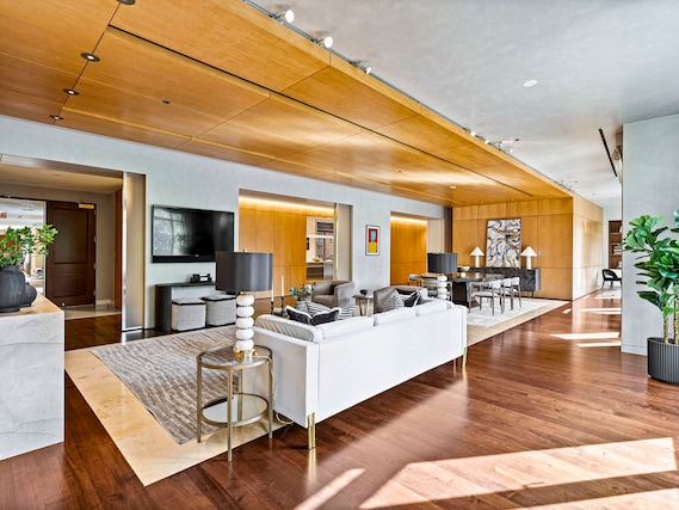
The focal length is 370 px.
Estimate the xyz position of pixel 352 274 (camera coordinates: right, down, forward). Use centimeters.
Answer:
(35, 51, 972)

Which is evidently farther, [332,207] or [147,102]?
[332,207]

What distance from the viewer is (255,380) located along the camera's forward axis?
306cm

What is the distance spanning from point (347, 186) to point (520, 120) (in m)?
4.88

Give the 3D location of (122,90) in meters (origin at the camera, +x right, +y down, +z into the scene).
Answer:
(-2.26, -1.71, 3.86)

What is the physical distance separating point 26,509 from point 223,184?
18.9ft

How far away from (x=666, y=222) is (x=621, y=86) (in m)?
1.95

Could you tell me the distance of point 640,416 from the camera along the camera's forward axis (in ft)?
10.3

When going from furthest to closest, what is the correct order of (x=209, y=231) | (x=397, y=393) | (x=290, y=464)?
(x=209, y=231), (x=397, y=393), (x=290, y=464)

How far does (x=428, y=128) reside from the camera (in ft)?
16.4

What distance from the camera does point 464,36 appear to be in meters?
3.22

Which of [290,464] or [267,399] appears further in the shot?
[267,399]

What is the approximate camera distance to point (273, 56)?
319 cm

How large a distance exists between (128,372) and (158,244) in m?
2.70

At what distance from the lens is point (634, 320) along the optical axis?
200 inches

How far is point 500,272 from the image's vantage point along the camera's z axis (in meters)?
11.3

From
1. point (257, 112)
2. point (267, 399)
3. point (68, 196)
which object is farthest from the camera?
point (68, 196)

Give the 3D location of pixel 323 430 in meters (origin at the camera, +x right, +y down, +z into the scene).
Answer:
(-0.12, 1.36, 2.86)

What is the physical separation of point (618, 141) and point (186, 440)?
732 cm

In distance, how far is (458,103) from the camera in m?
4.73

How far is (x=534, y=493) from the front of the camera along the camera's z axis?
6.94 ft

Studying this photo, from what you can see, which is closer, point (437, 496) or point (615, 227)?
point (437, 496)

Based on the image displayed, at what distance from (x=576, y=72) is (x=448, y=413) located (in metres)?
3.70
